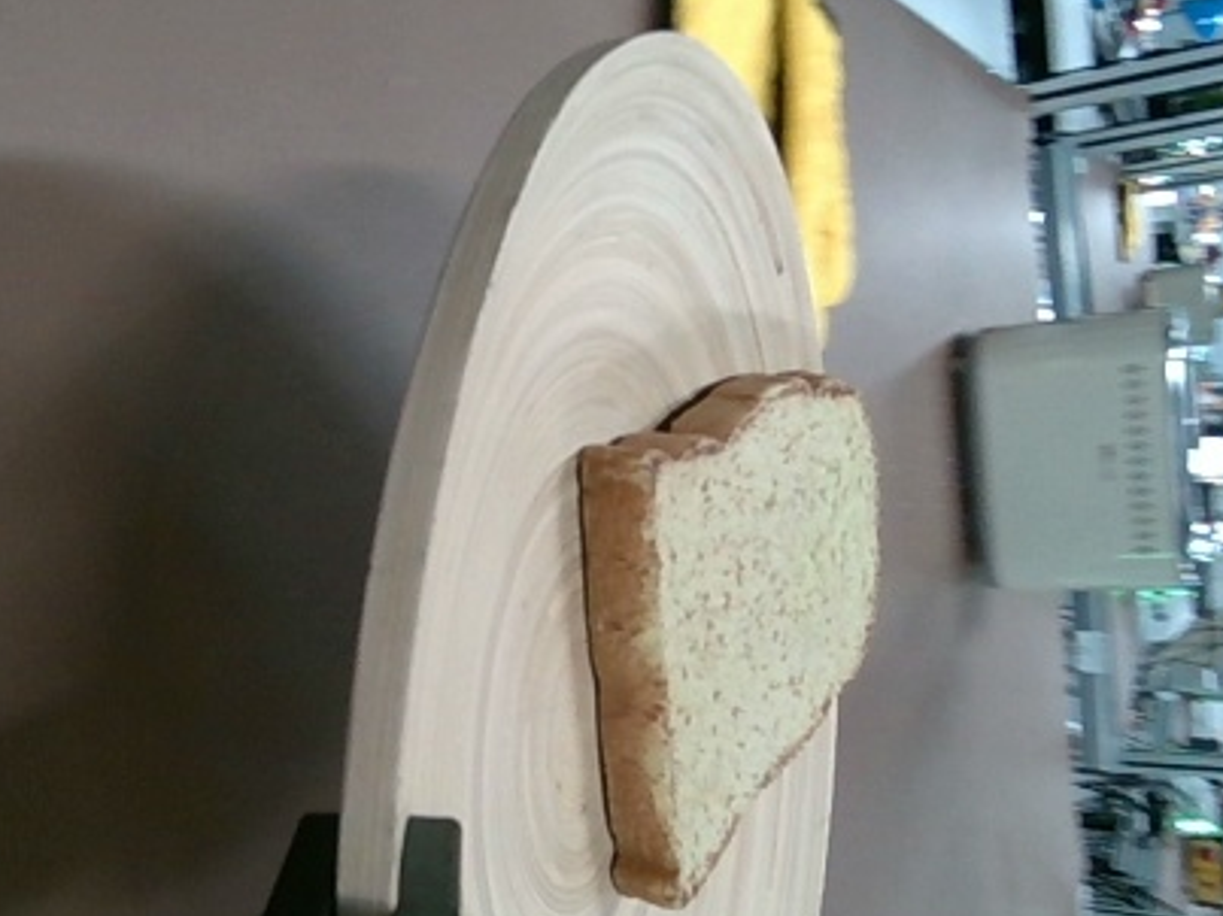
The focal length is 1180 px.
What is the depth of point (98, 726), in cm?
26.2
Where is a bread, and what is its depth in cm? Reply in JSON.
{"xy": [729, 520], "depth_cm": 28.6}
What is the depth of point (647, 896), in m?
0.283
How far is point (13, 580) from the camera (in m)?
0.245
